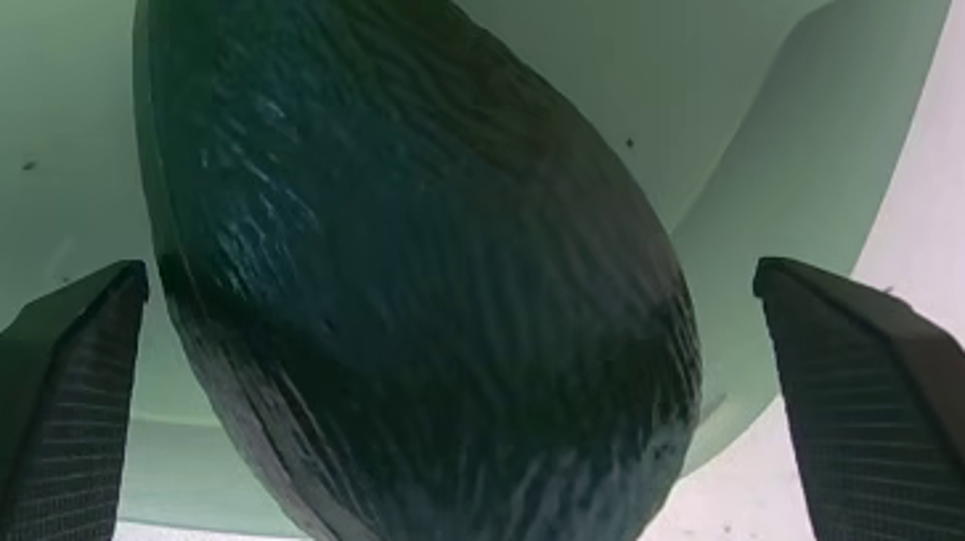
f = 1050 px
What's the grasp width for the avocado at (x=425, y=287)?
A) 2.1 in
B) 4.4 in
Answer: A) 2.1 in
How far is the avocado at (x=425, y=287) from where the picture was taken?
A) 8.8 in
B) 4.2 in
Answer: B) 4.2 in
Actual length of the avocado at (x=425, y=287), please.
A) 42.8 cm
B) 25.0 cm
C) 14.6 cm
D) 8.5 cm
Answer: D) 8.5 cm
